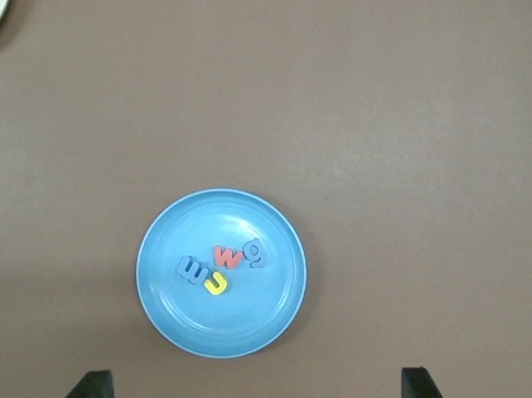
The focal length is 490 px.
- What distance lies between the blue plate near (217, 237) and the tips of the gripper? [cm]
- 42.6 cm
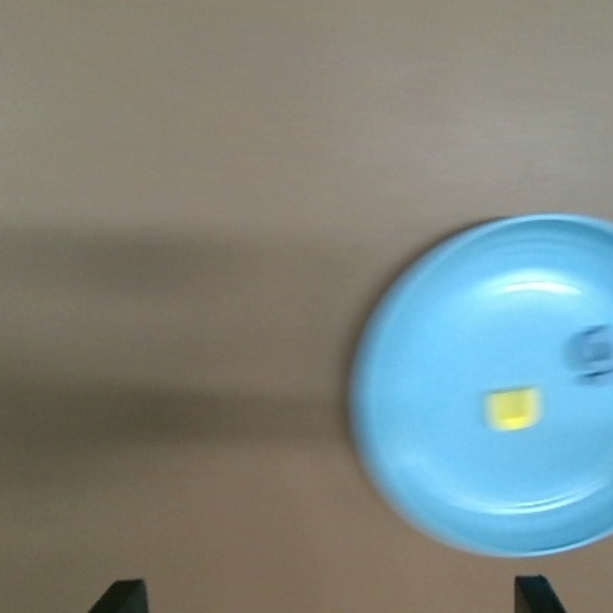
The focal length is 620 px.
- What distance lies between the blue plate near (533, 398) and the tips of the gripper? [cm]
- 22.0 cm
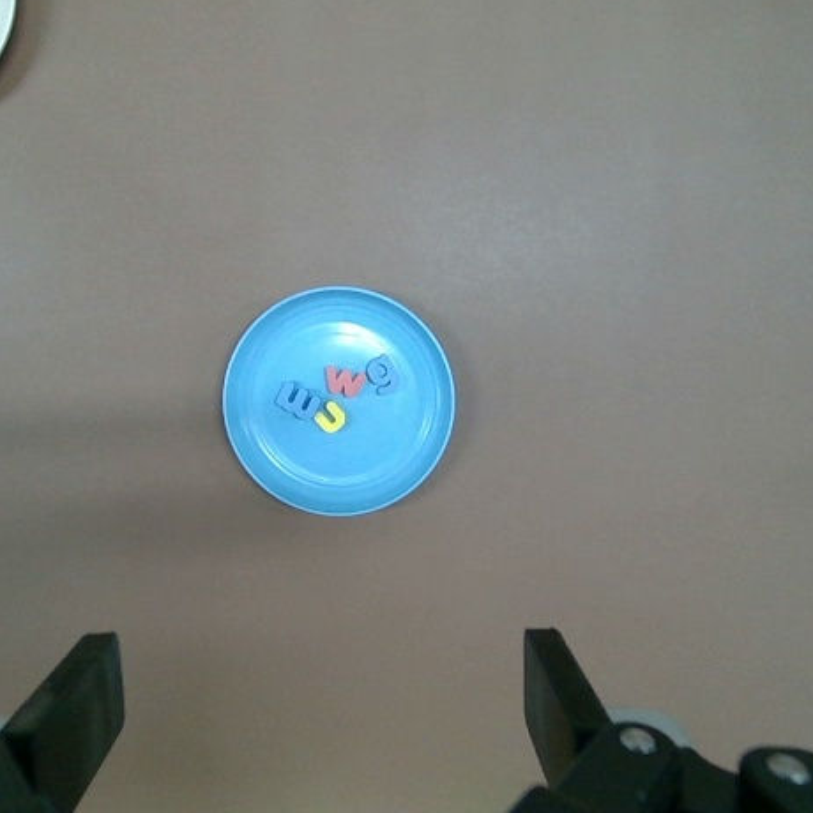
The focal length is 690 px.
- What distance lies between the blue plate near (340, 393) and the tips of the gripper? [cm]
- 43.7 cm
